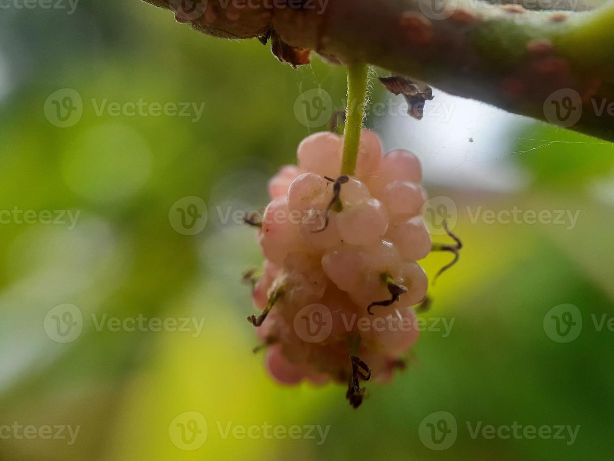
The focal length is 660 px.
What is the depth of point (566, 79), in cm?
3.9
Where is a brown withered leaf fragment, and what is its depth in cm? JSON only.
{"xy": [409, 92], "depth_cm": 4.4}
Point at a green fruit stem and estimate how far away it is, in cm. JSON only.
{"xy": [353, 115], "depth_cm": 4.5}
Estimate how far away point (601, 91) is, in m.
0.039
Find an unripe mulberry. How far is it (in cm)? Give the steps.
Pixel: (340, 266)
Endpoints: (325, 381), (365, 130)
Apparent span = √((365 − 325)² + (381 − 130)²) = 254 px
Physical span ≈ 1.9 cm
Depth = focal length × physical span / apparent span = 660 × 1.9 / 254 = 4.9 cm
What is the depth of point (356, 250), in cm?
4.8
